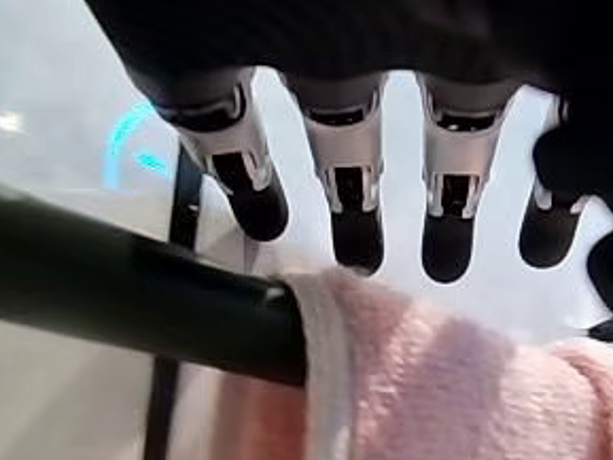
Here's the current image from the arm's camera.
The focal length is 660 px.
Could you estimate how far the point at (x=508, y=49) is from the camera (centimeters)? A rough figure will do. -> The point at (x=508, y=49) sits about 7 centimeters away.
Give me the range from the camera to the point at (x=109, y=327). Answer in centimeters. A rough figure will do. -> Approximately 11 centimeters.
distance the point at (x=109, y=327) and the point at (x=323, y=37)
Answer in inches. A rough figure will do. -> It's about 2 inches.
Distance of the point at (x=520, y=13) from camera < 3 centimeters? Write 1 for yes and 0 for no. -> 0
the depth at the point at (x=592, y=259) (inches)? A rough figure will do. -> Close to 3 inches.
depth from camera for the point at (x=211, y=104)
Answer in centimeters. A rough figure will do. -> I'd say 12 centimeters.
